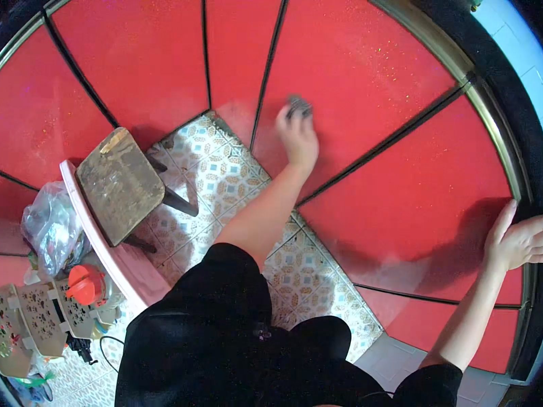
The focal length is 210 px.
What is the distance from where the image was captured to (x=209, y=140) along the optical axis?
0.88 m

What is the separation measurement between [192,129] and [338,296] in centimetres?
102.3

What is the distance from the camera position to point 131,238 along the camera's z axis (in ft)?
2.39

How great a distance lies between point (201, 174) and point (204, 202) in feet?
0.40

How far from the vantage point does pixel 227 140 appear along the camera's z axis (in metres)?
0.90

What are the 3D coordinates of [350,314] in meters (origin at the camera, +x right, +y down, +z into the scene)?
(0.383, 0.525, 0.839)

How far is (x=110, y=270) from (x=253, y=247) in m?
0.34

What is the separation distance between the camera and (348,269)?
824mm

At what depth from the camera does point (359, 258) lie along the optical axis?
2.600ft

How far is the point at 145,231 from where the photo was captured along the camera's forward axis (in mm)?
754

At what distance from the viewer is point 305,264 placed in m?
0.86

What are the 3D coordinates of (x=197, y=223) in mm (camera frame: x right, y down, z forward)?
(-299, 81, 810)

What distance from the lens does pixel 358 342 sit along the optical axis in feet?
2.68

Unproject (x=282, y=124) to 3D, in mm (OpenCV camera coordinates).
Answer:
(24, -162, 406)

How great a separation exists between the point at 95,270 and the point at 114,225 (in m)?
0.18

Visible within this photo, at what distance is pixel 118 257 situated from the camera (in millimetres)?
413

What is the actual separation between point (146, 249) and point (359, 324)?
3.444ft
